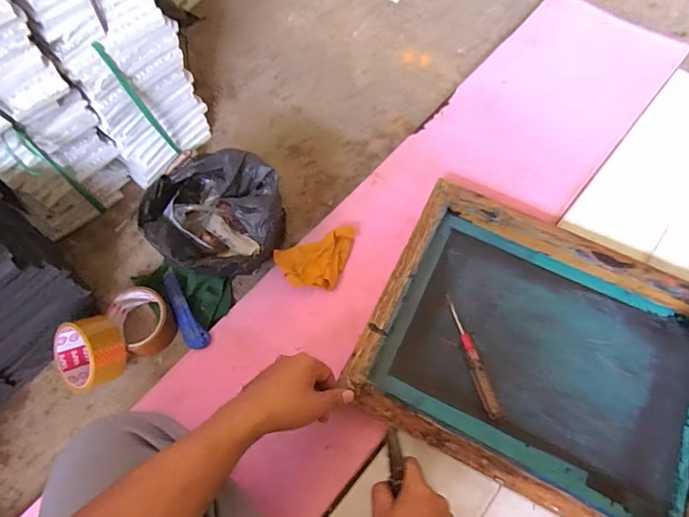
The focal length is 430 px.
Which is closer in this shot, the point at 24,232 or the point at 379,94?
the point at 24,232

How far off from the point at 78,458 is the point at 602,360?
637 mm

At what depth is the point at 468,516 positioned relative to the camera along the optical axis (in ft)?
1.702

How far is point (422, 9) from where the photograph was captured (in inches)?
34.46

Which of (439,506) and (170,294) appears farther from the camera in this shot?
(170,294)

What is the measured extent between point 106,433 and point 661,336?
2.299 feet

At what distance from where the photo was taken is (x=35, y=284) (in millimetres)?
502

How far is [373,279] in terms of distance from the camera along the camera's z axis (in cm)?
63.5

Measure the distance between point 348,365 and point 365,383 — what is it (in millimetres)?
32

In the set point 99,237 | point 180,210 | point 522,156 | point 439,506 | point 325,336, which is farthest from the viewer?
point 522,156

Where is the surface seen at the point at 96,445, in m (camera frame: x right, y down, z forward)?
(-0.239, 0.179, 0.400)

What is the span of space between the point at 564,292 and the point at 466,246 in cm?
15.0

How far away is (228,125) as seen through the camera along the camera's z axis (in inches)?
30.00

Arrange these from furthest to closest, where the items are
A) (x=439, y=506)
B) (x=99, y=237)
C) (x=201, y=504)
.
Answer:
(x=99, y=237) > (x=439, y=506) > (x=201, y=504)

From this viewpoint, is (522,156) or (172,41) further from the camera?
(522,156)

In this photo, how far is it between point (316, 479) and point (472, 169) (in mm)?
514

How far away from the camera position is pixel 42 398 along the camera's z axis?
0.564 meters

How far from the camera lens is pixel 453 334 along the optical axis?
0.611 meters

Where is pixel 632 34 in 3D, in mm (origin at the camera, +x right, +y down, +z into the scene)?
(517, -404, 810)

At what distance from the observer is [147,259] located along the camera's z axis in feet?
2.154

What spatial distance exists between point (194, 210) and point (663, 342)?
0.658 m

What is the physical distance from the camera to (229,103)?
77.8cm

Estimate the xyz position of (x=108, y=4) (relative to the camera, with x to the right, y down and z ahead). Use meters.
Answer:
(-0.285, -0.306, 0.502)
